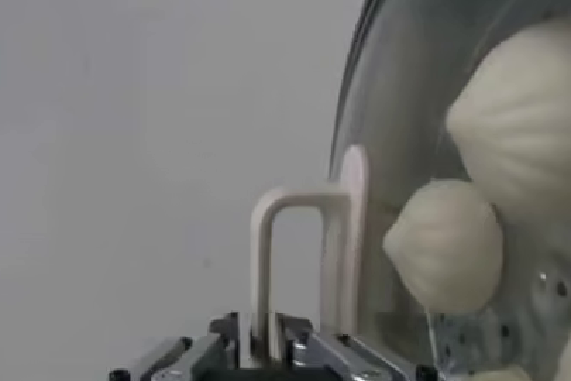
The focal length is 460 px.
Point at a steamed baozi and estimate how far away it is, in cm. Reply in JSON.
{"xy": [444, 236], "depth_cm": 24.5}
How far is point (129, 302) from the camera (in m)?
0.551
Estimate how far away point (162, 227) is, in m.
0.538
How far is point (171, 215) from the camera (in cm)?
53.5
